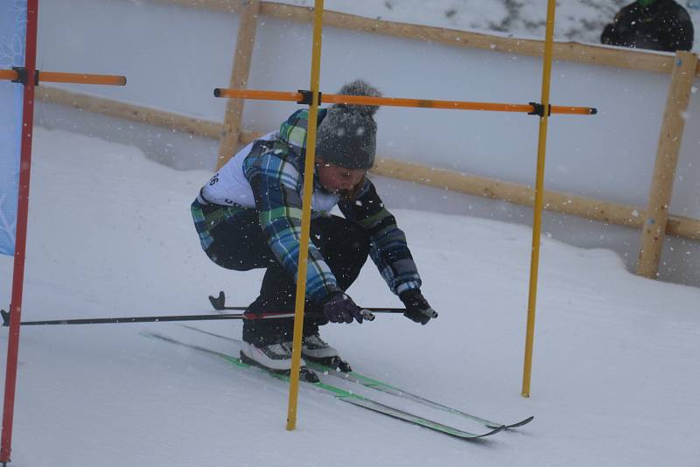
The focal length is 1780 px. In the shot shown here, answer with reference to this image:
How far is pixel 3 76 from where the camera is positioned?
436 cm

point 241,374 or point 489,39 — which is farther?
point 489,39

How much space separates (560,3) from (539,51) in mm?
6867

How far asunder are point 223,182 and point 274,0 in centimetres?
819

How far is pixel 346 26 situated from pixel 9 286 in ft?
18.4

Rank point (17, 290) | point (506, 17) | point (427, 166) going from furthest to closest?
point (506, 17), point (427, 166), point (17, 290)

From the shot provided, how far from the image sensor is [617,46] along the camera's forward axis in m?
11.0

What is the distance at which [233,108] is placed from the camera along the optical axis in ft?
45.0

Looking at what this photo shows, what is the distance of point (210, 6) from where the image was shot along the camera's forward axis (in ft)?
47.1

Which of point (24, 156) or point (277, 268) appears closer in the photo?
point (24, 156)

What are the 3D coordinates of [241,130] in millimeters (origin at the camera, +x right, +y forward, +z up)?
(-848, 13867, 800)

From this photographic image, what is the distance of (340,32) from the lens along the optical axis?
13.2 metres

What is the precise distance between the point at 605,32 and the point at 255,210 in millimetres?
6744

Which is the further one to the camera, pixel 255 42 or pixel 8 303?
pixel 255 42

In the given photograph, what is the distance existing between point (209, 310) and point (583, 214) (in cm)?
381

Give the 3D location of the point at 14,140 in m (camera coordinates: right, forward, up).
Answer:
(-0.89, 4.75, 0.25)

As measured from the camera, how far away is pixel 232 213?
660 cm

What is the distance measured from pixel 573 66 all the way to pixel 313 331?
504cm

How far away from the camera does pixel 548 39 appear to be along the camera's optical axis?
20.1 feet

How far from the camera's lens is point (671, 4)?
470 inches

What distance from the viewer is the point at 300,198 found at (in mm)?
5773

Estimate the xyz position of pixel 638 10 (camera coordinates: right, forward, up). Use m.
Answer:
(1.96, 12.14, 1.52)

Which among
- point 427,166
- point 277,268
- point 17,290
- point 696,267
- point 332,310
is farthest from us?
point 427,166
